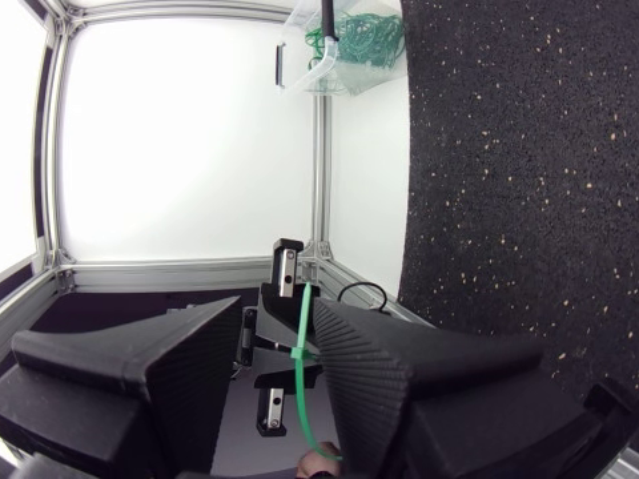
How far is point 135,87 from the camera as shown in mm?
598

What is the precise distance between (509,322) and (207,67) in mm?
841

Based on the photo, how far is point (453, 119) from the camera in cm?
38.4

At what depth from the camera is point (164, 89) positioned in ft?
2.074

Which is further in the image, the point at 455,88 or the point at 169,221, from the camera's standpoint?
the point at 169,221

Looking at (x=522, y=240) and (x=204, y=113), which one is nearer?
(x=522, y=240)

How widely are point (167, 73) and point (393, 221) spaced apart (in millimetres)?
661

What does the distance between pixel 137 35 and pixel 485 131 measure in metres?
0.833

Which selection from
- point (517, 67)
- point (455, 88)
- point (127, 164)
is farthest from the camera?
point (127, 164)

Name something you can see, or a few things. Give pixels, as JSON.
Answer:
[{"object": "tie", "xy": [302, 349]}]

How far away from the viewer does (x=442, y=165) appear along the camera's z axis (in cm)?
41.8

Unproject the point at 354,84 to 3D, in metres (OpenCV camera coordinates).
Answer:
(0.079, -0.313, 0.557)

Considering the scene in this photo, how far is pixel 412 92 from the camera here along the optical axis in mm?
455

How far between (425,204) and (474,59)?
23.9 cm

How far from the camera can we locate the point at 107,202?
63.4 cm

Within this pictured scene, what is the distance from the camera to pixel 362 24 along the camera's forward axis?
0.417 metres

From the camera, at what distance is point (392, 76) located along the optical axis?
0.490 meters

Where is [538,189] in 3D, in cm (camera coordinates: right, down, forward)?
(25.0, -5.1, 27.3)
